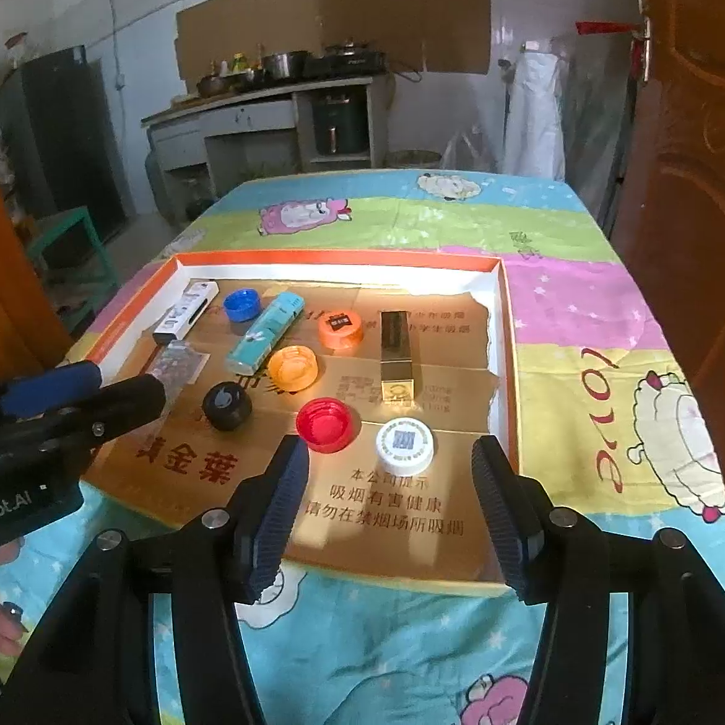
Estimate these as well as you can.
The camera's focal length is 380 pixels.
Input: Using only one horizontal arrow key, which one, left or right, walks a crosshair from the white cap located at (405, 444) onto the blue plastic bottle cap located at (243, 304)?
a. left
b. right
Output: a
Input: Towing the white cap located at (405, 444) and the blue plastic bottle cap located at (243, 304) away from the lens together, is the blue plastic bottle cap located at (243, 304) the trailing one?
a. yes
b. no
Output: b
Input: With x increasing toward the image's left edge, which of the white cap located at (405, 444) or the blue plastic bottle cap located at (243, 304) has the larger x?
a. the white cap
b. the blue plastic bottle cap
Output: b
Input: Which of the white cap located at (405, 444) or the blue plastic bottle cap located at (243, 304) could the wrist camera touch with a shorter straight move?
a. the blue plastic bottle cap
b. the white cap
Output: b
